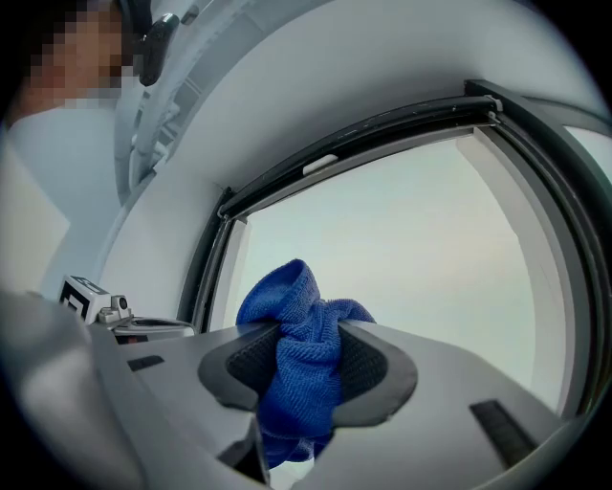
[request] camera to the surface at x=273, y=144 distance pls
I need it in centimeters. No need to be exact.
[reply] 40
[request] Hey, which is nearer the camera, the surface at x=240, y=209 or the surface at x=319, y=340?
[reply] surface at x=319, y=340
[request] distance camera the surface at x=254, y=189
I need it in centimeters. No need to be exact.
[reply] 38
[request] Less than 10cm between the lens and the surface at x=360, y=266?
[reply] no
